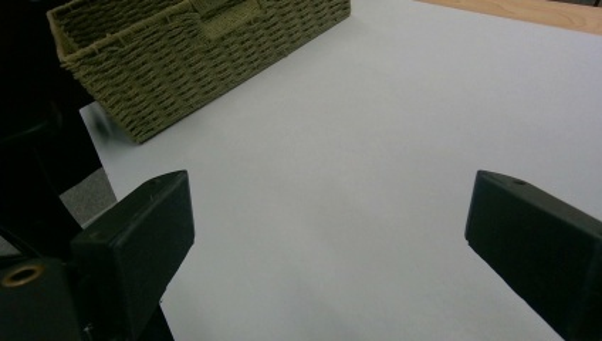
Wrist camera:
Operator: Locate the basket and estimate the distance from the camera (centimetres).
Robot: 183,57, 37.2 cm
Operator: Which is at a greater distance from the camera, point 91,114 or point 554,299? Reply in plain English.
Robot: Comparing point 554,299 and point 91,114, the more distant object is point 91,114.
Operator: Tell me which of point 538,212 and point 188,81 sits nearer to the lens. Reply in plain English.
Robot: Comparing point 538,212 with point 188,81, the nearer to the camera is point 538,212.
